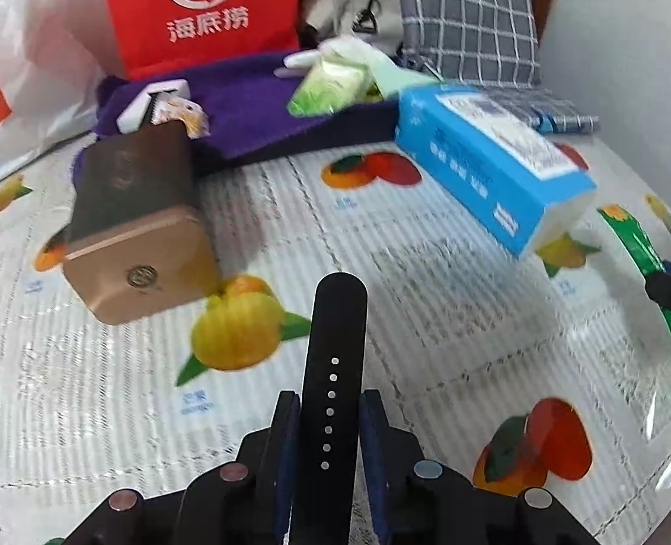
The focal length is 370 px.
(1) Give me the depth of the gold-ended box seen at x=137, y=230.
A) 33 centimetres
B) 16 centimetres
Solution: B
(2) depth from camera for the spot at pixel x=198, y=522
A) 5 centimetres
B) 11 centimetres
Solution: A
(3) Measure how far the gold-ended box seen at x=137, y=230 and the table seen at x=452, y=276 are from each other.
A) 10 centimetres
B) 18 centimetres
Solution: B
